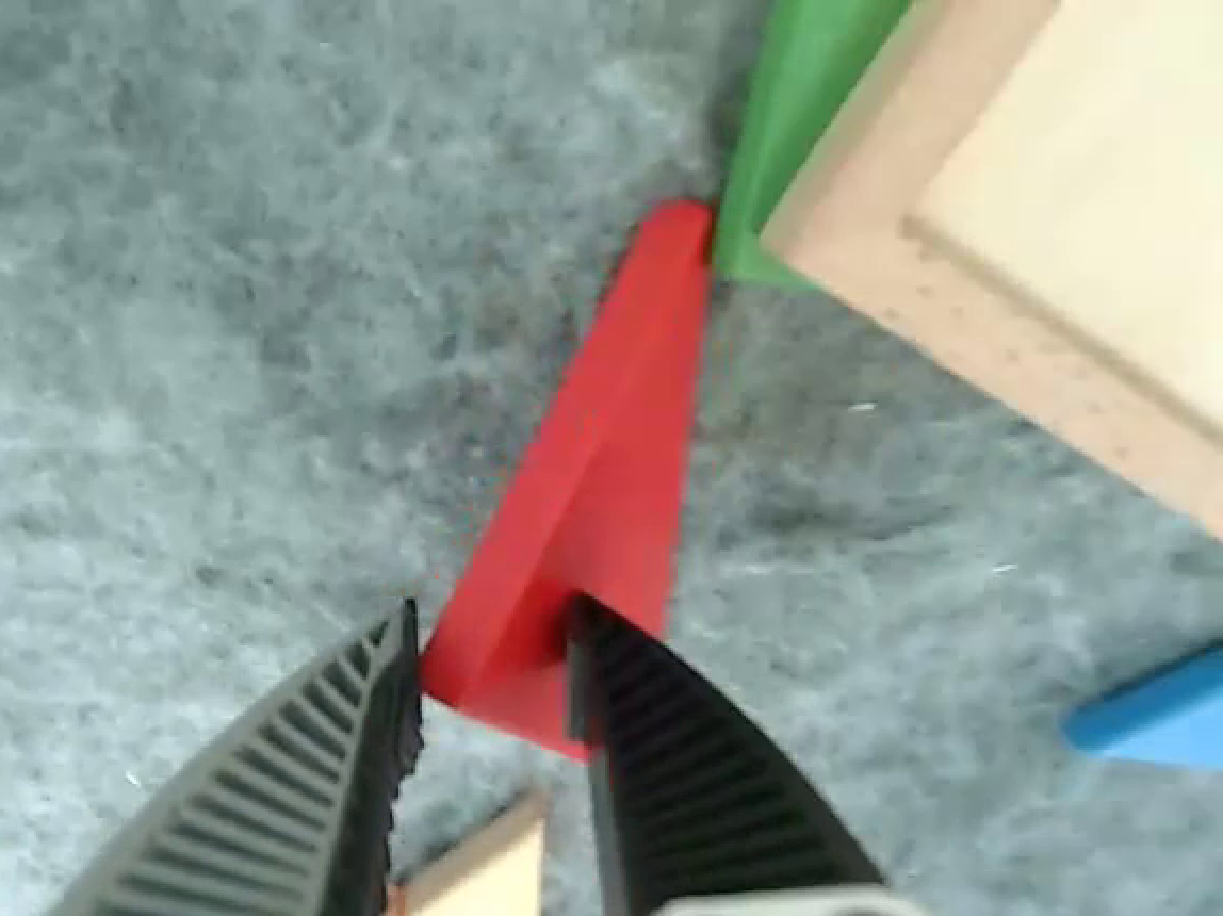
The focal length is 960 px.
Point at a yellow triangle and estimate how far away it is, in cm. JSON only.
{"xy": [478, 900], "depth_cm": 15.8}
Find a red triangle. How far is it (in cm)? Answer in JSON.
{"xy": [642, 346], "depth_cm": 10.6}
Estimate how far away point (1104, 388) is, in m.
0.115
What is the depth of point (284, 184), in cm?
9.8
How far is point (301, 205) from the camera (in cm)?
10.0
